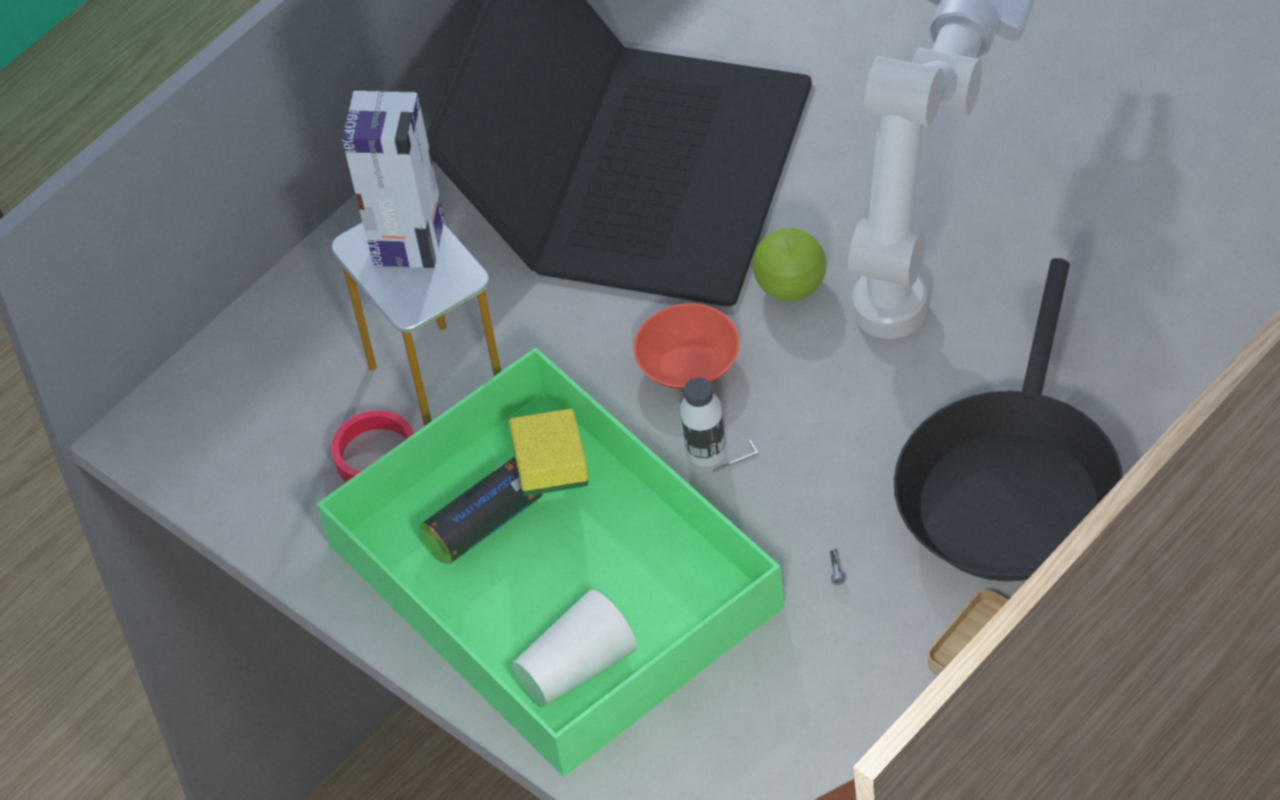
the box at pixel 394,178 observed depth: 3.55 m
Euclidean distance the bowl at pixel 686,344 to the bottle at pixel 702,423: 0.18 m
the pan at pixel 1006,468 depth: 3.69 m
the bowl at pixel 686,344 depth from viewpoint: 3.83 m
